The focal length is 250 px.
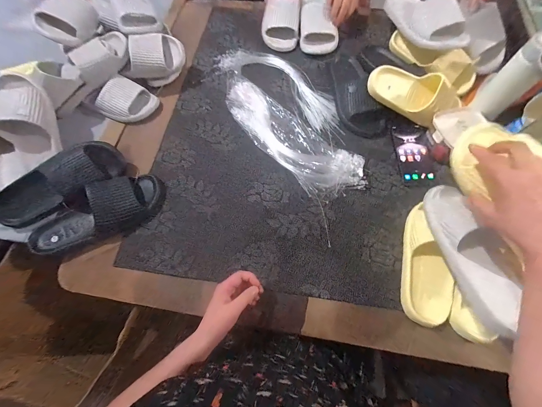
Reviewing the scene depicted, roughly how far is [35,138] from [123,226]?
300 mm

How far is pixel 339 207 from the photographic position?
1.769ft

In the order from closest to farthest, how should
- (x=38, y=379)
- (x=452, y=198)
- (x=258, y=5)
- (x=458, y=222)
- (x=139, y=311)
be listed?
(x=458, y=222) < (x=452, y=198) < (x=139, y=311) < (x=38, y=379) < (x=258, y=5)

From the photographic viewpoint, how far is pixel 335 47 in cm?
72.1

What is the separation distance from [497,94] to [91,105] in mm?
984

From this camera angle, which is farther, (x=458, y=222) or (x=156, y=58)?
(x=156, y=58)

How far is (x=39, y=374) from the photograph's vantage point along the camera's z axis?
0.583 metres

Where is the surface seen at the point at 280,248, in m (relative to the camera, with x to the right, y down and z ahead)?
(0.020, 0.093, 0.513)

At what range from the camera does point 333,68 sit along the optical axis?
678mm

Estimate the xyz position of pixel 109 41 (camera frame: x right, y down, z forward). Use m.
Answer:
(-0.413, -0.413, 0.629)

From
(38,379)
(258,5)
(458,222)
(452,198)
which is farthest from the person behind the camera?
(258,5)

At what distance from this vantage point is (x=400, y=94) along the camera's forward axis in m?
0.587

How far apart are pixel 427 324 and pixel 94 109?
3.014 feet

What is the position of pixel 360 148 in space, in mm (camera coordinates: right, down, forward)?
(219, -132, 596)

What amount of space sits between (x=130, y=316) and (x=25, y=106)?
51.3 centimetres

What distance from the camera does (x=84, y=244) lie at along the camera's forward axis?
1.732ft

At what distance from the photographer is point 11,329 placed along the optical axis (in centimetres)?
56.4

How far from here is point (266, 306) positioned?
0.479m

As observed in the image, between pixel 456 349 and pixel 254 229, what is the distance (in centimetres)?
42.3

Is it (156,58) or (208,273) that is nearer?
(208,273)

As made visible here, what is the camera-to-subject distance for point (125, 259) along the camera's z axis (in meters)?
0.527

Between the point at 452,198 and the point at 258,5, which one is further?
the point at 258,5

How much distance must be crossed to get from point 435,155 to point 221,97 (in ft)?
1.819
